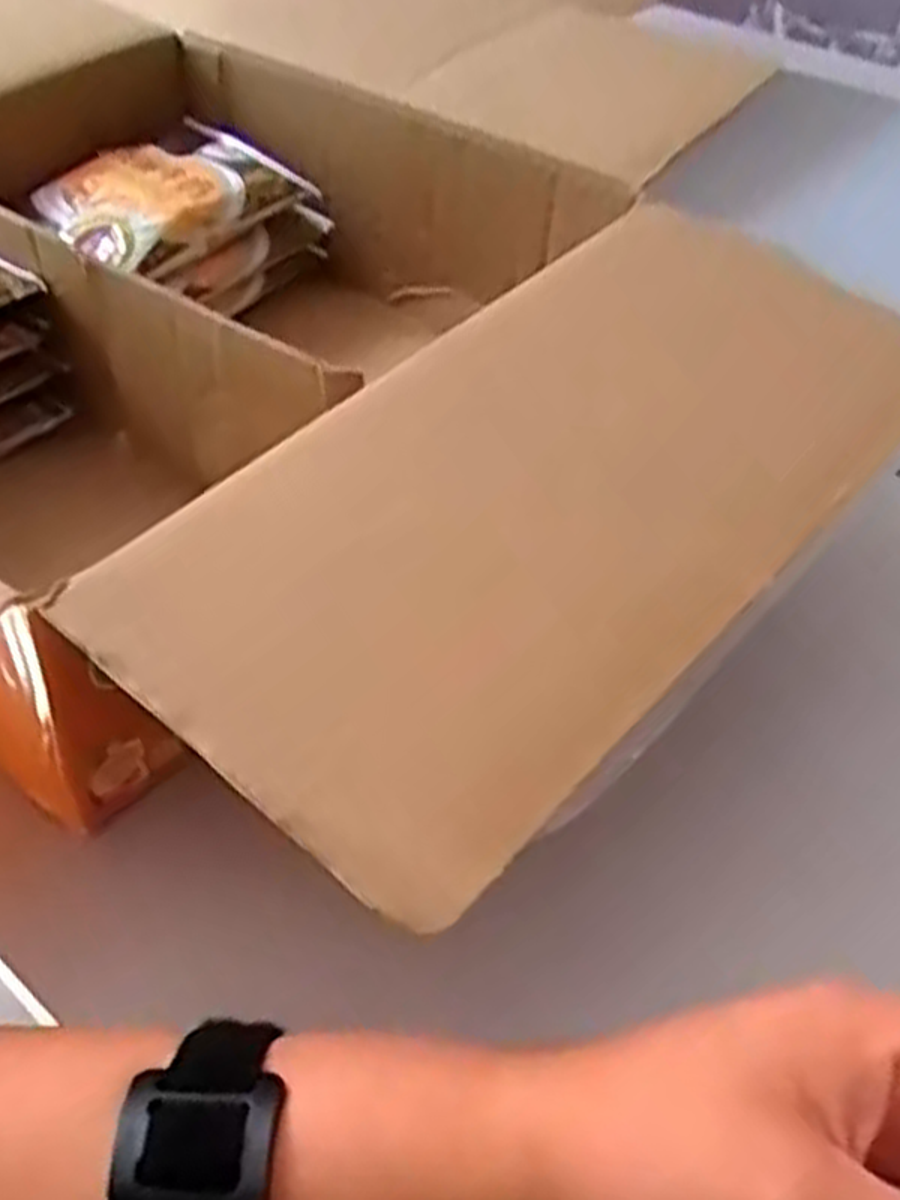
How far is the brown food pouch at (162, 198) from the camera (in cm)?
55.8
